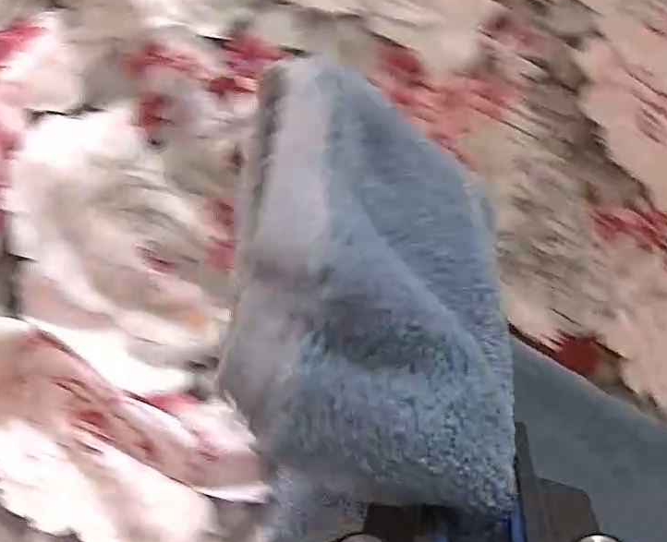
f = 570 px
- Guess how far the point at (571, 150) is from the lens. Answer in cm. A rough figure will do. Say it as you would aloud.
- twenty-seven centimetres
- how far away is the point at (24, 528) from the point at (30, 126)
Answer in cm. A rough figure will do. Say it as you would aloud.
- fifteen centimetres
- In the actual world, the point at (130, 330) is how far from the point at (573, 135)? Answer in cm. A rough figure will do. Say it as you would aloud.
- twenty-three centimetres
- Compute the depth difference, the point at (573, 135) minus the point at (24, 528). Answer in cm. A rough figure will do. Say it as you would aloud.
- eleven centimetres
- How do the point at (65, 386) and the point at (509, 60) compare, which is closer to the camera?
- the point at (65, 386)
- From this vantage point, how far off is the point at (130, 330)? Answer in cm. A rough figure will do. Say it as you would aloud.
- twenty centimetres
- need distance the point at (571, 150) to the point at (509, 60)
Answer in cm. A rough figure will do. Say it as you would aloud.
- six centimetres
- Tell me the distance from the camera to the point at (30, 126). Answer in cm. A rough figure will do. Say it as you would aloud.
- twenty centimetres
